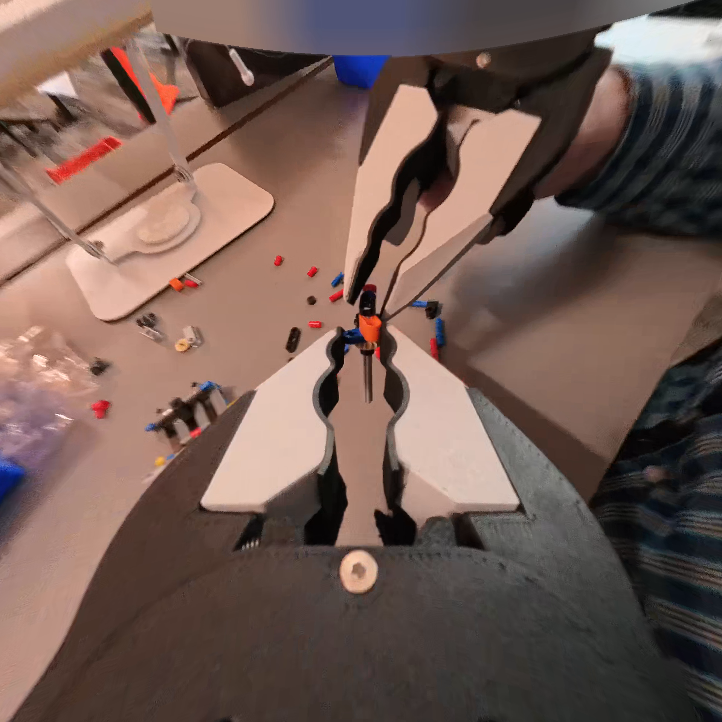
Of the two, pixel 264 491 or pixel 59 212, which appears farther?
pixel 59 212

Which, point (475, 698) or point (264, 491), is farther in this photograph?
point (264, 491)

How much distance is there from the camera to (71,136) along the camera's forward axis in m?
2.625

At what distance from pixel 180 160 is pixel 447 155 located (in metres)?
0.345

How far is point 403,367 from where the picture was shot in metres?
0.103

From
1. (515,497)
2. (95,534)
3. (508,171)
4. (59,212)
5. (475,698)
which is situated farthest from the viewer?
(59,212)

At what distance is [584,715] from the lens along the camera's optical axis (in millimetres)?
36

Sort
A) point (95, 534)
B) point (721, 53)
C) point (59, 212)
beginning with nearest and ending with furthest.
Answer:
point (95, 534)
point (721, 53)
point (59, 212)

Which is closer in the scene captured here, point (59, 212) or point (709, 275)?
point (709, 275)

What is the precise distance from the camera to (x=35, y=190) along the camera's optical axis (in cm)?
224.4

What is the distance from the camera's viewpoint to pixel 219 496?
6.4cm

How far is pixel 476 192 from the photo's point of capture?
128 millimetres

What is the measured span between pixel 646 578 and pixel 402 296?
18.0 centimetres

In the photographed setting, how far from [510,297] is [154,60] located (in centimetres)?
488.2

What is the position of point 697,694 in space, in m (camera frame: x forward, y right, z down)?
(0.119, 0.133, 0.131)

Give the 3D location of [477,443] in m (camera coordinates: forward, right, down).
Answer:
(0.076, 0.029, 0.021)

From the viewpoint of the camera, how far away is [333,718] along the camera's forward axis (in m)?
0.036

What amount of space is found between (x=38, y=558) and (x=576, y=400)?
0.373 m

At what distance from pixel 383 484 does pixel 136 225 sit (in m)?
0.416

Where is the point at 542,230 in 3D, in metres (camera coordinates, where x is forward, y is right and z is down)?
(0.264, 0.159, -0.114)

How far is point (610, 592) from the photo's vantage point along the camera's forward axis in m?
0.050

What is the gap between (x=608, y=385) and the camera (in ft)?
0.645

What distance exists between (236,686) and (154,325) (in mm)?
320
